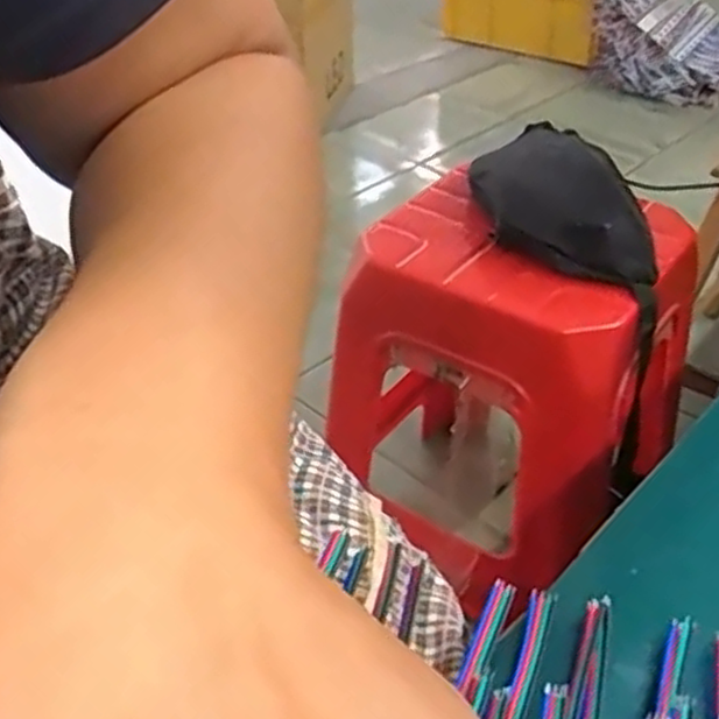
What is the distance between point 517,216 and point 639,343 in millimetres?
160

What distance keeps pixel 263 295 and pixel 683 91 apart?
7.919 ft

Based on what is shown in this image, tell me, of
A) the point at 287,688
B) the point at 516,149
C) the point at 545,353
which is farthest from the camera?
the point at 516,149

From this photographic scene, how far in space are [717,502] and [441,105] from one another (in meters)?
2.374

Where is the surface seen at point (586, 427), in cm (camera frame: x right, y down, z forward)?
(20.2, 6.0, 73.7)

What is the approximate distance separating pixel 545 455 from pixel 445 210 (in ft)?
0.968

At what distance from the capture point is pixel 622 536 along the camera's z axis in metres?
0.244

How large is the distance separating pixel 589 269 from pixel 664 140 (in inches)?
62.66

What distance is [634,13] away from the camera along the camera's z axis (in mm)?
2314

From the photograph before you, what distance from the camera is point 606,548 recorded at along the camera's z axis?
241mm

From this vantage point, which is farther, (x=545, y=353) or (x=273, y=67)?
(x=545, y=353)

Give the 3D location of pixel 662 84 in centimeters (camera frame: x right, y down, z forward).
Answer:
(87.0, -78.8, 234.7)

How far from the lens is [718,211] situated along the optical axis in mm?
1102

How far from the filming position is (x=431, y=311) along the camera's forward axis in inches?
31.42

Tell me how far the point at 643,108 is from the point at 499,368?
196.5 cm

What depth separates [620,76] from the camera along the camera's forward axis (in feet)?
8.118

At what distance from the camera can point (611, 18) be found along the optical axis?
7.849ft

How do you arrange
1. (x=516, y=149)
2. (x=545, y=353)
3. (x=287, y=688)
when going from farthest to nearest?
(x=516, y=149) → (x=545, y=353) → (x=287, y=688)

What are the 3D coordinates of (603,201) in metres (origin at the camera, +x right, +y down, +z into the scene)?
(0.232, -0.151, 0.785)

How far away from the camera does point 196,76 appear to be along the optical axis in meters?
0.242

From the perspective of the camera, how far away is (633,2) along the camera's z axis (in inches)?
91.24

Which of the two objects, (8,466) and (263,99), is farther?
(263,99)
